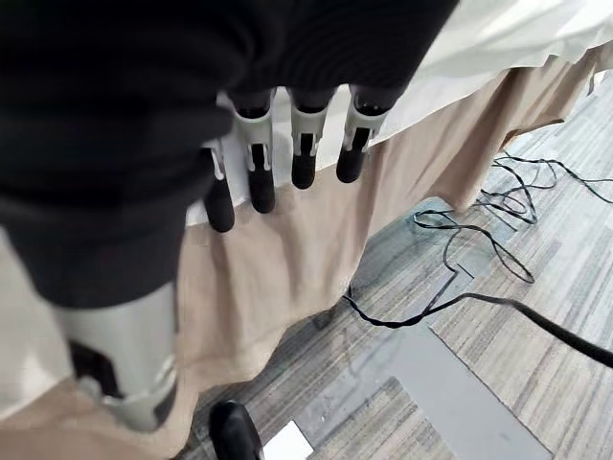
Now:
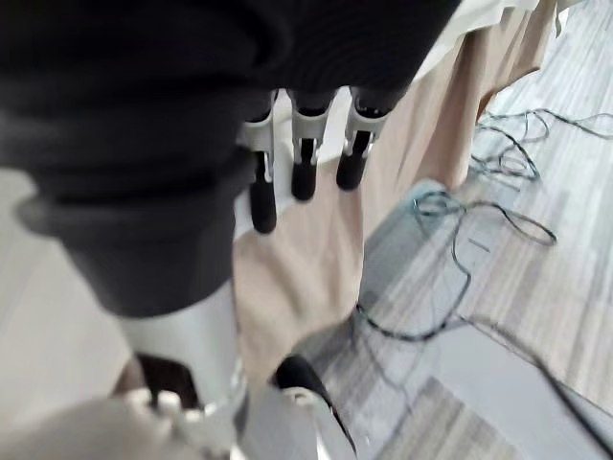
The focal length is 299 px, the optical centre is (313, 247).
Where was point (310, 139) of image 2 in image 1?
on the gripper
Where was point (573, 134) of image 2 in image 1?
on the gripper
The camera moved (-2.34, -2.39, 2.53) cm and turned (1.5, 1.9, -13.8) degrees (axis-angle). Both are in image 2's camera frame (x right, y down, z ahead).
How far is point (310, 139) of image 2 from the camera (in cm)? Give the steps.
Match in image 1: it moves with the camera, so can't triangulate
Depth by eye ≈ 14.3 cm
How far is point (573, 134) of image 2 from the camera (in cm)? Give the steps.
Match in image 1: it moves with the camera, so can't triangulate
Depth by eye ≈ 4.5 cm
